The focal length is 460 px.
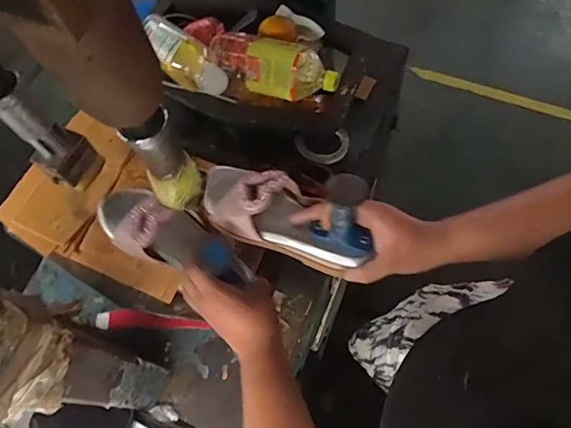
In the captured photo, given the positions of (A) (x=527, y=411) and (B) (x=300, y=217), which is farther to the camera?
(B) (x=300, y=217)

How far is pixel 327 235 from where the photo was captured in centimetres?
51.5

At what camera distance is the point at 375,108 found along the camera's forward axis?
952 mm

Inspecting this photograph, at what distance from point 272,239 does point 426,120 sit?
174.9cm

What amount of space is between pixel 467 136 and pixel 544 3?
26.39 inches

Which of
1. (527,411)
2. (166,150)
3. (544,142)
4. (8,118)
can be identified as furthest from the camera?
(544,142)

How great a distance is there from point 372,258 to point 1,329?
13.85 inches

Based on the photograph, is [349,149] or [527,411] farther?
[349,149]

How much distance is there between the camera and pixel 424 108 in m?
2.038

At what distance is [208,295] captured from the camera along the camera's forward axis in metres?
0.527

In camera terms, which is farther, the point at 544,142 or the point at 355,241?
the point at 544,142

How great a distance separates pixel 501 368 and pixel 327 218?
254mm

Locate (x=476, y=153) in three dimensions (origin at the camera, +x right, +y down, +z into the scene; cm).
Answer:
(88.2, -28.1, 210.7)

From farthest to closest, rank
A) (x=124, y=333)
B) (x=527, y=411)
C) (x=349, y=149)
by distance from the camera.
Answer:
(x=349, y=149) → (x=124, y=333) → (x=527, y=411)

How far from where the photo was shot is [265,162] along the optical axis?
86.7 centimetres

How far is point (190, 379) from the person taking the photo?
73.8 centimetres

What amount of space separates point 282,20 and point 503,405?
70.1 centimetres

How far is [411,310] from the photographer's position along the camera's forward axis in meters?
0.771

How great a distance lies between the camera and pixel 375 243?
502mm

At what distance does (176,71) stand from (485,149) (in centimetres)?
173.8

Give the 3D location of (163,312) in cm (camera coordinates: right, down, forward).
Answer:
(-16.7, 13.6, 62.5)

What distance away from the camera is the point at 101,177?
666 mm

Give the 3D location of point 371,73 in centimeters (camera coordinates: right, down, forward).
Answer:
(17.8, -29.2, 94.6)
